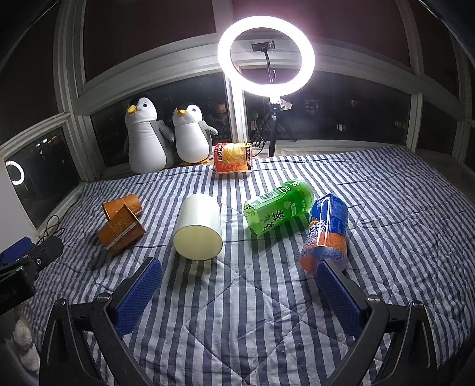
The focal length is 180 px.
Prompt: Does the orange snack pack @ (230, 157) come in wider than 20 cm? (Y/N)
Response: N

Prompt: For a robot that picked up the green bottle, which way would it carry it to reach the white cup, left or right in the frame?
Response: left

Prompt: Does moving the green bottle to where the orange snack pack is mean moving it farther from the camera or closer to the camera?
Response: farther

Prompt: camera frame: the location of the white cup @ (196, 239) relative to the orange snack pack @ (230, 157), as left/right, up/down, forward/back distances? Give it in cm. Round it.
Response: left 4, down 17, back 20

